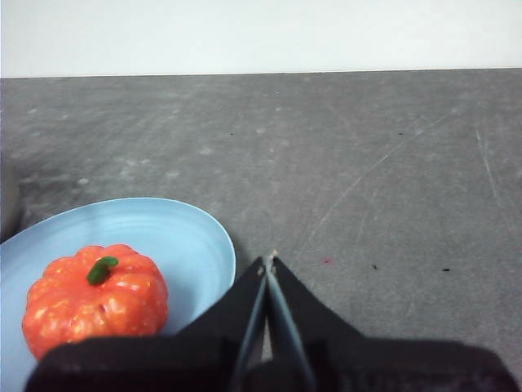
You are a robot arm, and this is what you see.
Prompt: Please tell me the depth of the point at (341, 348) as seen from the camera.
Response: ~0.055 m

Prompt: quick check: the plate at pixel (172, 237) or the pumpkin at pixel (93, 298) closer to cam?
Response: The pumpkin

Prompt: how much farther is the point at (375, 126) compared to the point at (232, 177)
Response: ~0.089 m

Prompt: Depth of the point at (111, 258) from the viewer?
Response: ~0.218 m

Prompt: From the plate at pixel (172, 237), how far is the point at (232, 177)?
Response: ~0.116 m

